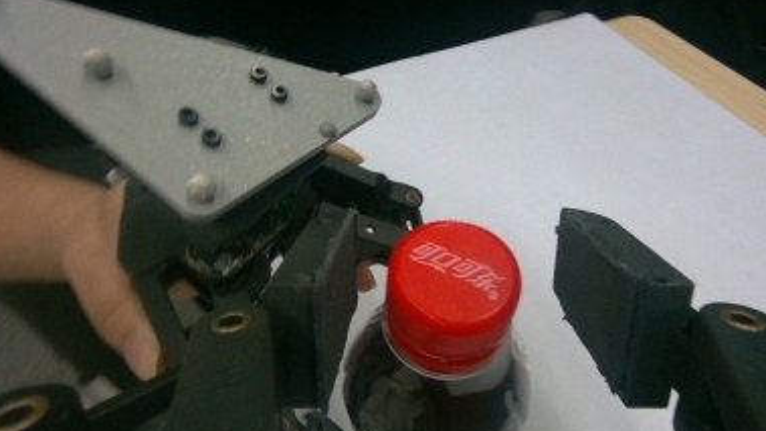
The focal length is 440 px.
[INFO] the red cap span across (inches): 1.0
